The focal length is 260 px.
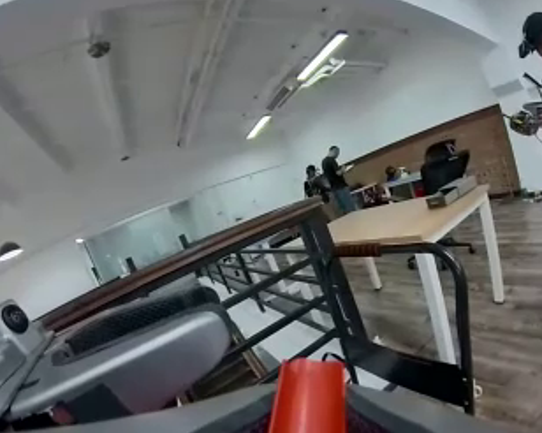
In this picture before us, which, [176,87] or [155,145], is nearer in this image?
[176,87]

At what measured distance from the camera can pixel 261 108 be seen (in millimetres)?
5902

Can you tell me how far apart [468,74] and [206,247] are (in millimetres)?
4156

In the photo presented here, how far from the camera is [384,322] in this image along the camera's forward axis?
1.657 m

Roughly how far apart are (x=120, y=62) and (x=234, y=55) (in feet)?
5.241

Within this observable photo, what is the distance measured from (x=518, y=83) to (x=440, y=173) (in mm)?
2307

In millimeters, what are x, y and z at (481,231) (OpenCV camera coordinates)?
(2296, 97, 2393)

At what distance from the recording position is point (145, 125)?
514.1 centimetres

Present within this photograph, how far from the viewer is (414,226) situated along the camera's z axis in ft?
3.382

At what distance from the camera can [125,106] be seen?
13.847 ft

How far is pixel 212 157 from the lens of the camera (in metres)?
6.743

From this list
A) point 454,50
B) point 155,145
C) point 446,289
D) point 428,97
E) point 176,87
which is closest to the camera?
point 446,289

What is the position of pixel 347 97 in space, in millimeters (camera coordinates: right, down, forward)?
(1485, -2451, 5142)

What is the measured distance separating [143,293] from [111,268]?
20.569 ft

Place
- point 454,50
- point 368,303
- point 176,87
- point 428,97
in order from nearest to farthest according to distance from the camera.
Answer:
point 368,303 → point 454,50 → point 428,97 → point 176,87

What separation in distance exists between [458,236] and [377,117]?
9.824 feet

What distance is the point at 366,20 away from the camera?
10.976ft

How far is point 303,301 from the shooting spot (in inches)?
63.12

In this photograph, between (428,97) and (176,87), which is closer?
(428,97)

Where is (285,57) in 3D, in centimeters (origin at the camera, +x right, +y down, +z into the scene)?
(18.8, -267.6, 424.2)

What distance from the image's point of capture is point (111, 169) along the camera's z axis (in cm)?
580.3

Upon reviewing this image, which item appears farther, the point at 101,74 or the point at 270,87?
the point at 270,87

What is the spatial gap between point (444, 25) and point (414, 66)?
2.042m
